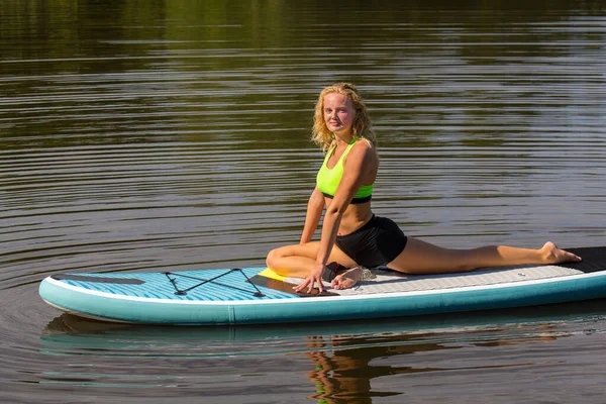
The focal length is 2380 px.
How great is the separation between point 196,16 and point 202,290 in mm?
44996

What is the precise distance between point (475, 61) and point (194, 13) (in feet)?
65.5

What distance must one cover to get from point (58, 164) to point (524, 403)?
13949 millimetres

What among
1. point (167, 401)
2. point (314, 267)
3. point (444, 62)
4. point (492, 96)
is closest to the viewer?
point (167, 401)

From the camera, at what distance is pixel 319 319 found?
15336 mm

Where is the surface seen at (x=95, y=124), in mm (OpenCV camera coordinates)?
(-2693, -1002, 30891)

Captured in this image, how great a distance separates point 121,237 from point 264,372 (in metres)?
6.12

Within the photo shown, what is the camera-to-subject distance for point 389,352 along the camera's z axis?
14422 mm

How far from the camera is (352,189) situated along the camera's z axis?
1532 cm

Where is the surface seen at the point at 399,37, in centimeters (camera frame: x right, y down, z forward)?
(205, -349, 5062)

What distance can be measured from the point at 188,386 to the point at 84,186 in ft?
34.5

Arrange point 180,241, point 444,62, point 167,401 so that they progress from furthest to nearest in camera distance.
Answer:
point 444,62, point 180,241, point 167,401

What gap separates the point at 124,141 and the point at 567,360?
15.0 m

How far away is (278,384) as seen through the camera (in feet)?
43.8

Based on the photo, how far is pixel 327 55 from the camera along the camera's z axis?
4437 centimetres

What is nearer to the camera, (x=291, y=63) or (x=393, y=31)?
(x=291, y=63)

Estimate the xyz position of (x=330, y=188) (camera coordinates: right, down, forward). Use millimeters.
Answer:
(183, -90, 15727)

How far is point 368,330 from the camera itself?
50.0 ft

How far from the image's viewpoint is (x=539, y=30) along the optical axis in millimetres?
52469

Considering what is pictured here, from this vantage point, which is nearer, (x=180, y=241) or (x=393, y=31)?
(x=180, y=241)

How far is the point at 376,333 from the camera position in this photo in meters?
15.1

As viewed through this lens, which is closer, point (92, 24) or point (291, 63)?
point (291, 63)

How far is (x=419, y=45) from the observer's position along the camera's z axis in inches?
1865
